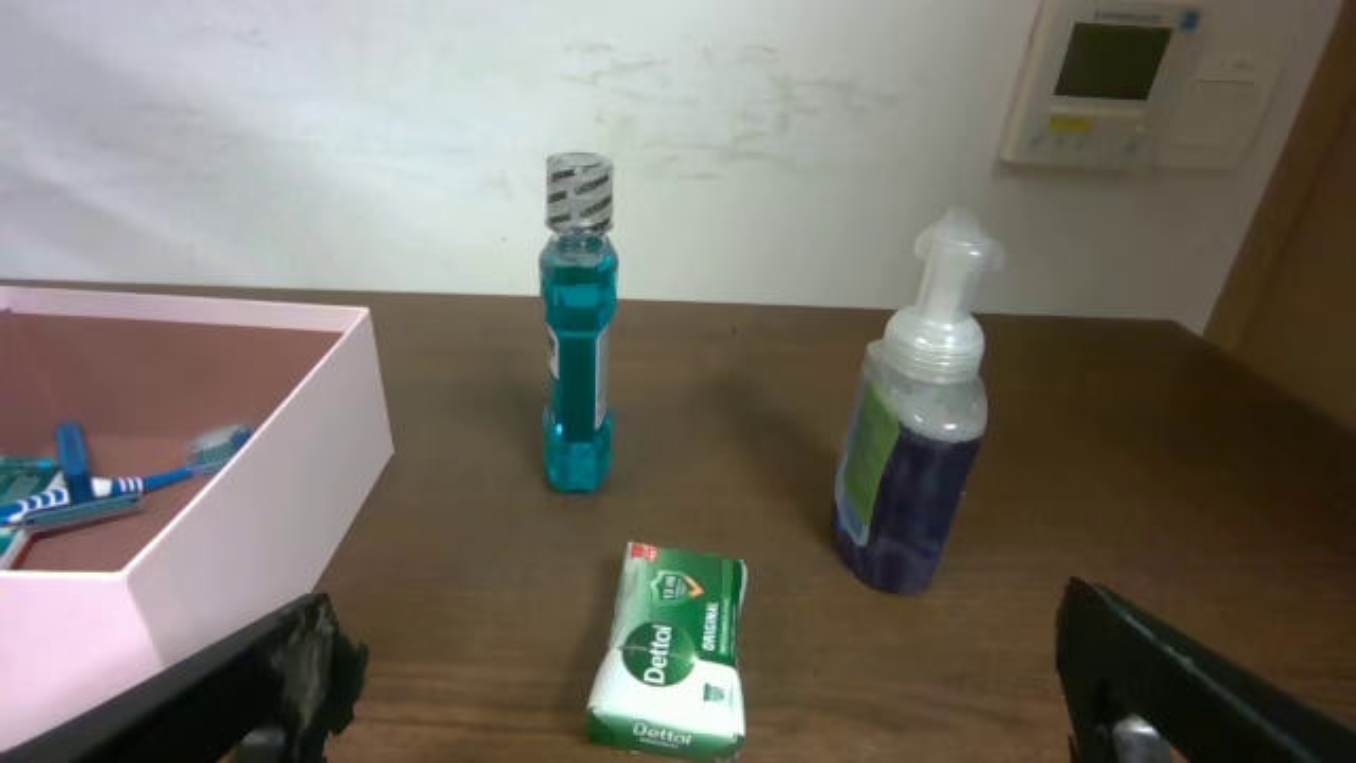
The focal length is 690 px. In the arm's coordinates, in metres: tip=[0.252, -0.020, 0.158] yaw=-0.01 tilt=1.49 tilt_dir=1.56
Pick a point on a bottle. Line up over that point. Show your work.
Bottle: at (920, 412)
Going straight down, the gripper lands: below the picture
Offset right in the picture ~ 0.110 m
Offset up in the picture ~ 0.186 m
Picture right, in the arm's axes = (cos(yaw), sin(yaw)) = (cos(-0.01), sin(-0.01)) = (1.000, -0.010)
Picture up, in the arm's axes = (-sin(yaw), cos(yaw)) = (0.010, 1.000)
Move = offset right * picture right + offset up * picture up = 0.110 * (1.000, -0.010) + 0.186 * (0.010, 1.000) = (0.112, 0.185) m
Target = tip + move = (0.252, -0.020) + (0.112, 0.185) = (0.364, 0.165) m
Length of the move = sqrt(0.112**2 + 0.185**2) = 0.216 m
Lined up already (within 0.02 m)? 0.216 >= 0.02, so no
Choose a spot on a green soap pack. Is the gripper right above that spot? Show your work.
Green soap pack: at (666, 700)
Going straight down, the gripper lands: below the picture
Offset right in the picture ~ 0.006 m
Offset up in the picture ~ 0.091 m
Picture right, in the arm's axes = (cos(yaw), sin(yaw)) = (cos(-0.01), sin(-0.01)) = (1.000, -0.010)
Picture up, in the arm's axes = (-sin(yaw), cos(yaw)) = (0.010, 1.000)
Move = offset right * picture right + offset up * picture up = 0.006 * (1.000, -0.010) + 0.091 * (0.010, 1.000) = (0.007, 0.091) m
Target = tip + move = (0.252, -0.020) + (0.007, 0.091) = (0.259, 0.071) m
Length of the move = sqrt(0.007**2 + 0.091**2) = 0.091 m
Lined up (within 0.02 m)? 0.091 >= 0.02, so no
